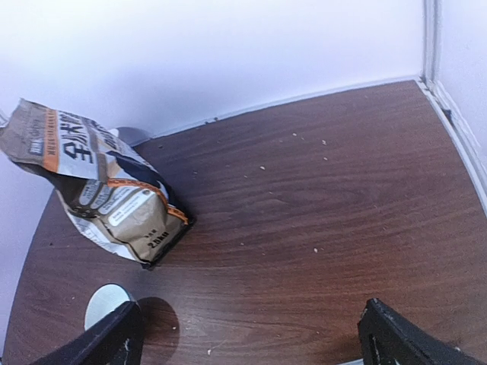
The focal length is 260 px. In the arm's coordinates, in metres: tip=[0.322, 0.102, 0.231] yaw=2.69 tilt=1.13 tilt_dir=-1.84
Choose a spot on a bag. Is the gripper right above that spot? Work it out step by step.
Bag: pixel (119, 201)
Where the gripper would land: (319, 340)
Gap right in the picture ≈ -0.228 m
Gap up in the picture ≈ 0.170 m
Picture right, in the arm's axes = (cos(yaw), sin(yaw)) = (cos(2.69), sin(2.69)) = (-0.900, 0.436)
Picture up, in the arm's axes = (-sin(yaw), cos(yaw)) = (-0.436, -0.900)
Move = gap right * picture right + gap up * picture up = -0.228 * (-0.900, 0.436) + 0.170 * (-0.436, -0.900) = (0.131, -0.252) m
Goal = tip + move = (0.322, 0.102) + (0.131, -0.252) = (0.453, -0.150) m
Distance to move = sqrt(0.131^2 + (-0.252)^2) = 0.284 m
Lined up (within 0.02 m)? 0.284 >= 0.02, so no
